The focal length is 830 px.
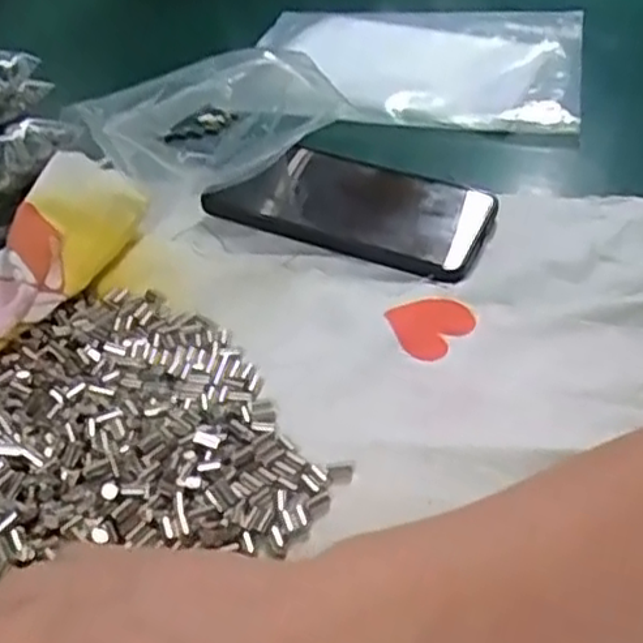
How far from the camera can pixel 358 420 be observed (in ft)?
1.24

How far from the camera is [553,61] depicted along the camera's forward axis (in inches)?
23.75

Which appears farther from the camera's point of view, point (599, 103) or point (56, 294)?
point (599, 103)

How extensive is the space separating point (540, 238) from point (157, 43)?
0.66 meters

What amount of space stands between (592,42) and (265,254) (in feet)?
1.25

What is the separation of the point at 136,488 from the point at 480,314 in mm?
189

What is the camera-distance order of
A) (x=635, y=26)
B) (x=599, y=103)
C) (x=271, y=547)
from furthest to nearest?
(x=635, y=26), (x=599, y=103), (x=271, y=547)

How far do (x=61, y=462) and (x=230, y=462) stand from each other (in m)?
0.07

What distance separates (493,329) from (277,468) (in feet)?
0.44

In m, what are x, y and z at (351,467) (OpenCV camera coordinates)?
(0.013, 0.063, 0.358)

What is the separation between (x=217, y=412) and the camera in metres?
0.38

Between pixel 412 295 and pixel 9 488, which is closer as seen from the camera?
pixel 9 488

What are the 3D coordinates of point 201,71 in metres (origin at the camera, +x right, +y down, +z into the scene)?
(-0.065, -0.137, 0.458)

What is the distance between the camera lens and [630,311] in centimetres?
41.5

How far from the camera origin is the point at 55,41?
3.454 ft

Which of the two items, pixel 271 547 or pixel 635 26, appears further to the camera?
pixel 635 26

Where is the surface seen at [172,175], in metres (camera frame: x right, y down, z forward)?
(-0.087, -0.085, 0.492)

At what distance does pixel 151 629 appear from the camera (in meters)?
0.23

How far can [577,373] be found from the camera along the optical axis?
0.39 metres

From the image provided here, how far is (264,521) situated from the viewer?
0.33 meters

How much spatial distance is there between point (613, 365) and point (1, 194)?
13.15 inches

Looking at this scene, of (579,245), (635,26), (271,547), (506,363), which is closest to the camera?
(271,547)

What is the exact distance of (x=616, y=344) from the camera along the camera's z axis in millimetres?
400
